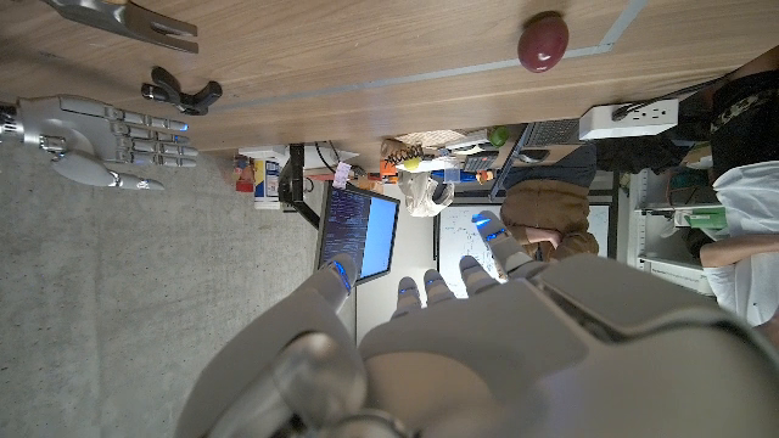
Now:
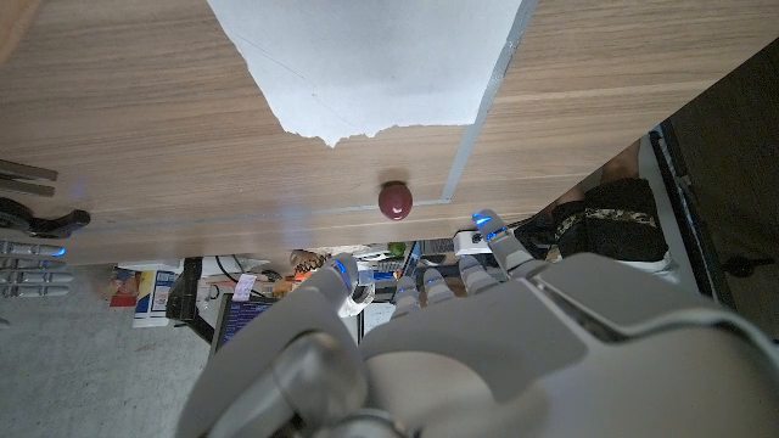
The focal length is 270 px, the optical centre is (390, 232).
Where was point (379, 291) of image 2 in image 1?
[457, 194]
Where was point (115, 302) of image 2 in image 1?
[239, 187]
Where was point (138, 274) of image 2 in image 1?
[251, 163]
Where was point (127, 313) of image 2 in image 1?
[248, 197]
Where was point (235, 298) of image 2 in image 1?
[335, 185]
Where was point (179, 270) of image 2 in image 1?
[285, 158]
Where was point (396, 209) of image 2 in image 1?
[542, 56]
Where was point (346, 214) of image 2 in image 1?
[462, 79]
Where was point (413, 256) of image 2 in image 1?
[518, 146]
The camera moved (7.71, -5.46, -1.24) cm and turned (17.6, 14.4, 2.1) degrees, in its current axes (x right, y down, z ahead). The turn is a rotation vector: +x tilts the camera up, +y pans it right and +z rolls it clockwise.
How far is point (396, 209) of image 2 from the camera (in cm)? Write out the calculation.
Match in image 1: (542, 56)
Lens distortion: small, but non-square pixels can throw off triangulation
Depth: about 40.5 cm
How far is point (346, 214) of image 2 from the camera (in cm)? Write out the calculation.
Match in image 1: (462, 79)
Lens distortion: small, but non-square pixels can throw off triangulation
Depth: about 52.4 cm
